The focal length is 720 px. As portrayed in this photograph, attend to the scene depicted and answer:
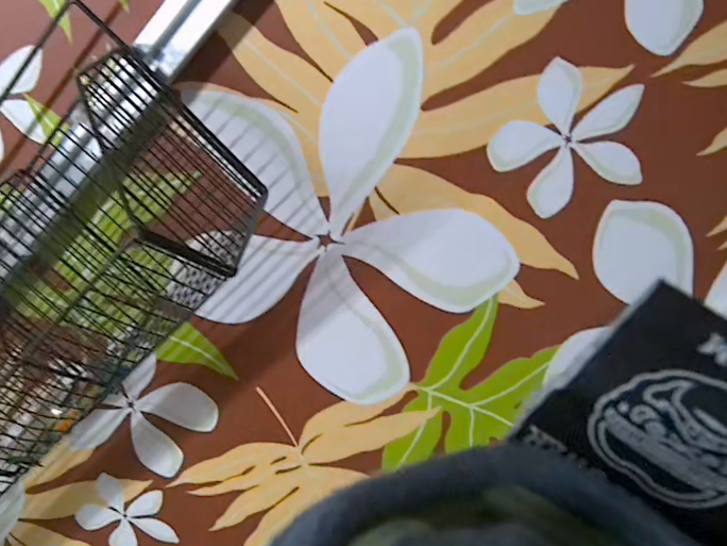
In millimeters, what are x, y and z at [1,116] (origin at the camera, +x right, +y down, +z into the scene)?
(-263, -105, 502)

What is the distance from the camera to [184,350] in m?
0.582

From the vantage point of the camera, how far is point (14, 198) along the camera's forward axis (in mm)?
495

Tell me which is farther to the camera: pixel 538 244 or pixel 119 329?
pixel 119 329

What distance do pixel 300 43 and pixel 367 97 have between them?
5.5 centimetres

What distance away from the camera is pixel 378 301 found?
54.9 centimetres

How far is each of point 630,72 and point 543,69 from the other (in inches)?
2.09

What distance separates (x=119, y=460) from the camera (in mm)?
638

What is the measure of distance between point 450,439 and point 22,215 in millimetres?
371

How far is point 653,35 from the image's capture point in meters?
0.458

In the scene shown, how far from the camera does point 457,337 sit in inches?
21.94

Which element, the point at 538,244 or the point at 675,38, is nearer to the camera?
the point at 675,38

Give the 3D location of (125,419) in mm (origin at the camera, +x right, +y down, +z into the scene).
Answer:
(-212, 123, 618)

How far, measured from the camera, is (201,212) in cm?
52.4

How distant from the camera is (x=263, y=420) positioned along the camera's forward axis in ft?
1.990

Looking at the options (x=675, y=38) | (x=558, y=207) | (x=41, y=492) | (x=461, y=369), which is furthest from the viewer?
(x=41, y=492)

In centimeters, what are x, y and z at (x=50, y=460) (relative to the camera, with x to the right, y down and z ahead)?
(-29.4, 16.4, 64.4)

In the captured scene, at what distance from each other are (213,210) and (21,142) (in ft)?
0.483

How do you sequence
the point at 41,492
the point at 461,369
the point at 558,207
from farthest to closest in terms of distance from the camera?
the point at 41,492, the point at 461,369, the point at 558,207

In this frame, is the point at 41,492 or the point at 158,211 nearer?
the point at 158,211

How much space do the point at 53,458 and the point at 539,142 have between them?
49.6 centimetres

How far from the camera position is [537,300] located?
538 millimetres

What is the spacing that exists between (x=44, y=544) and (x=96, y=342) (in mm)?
258
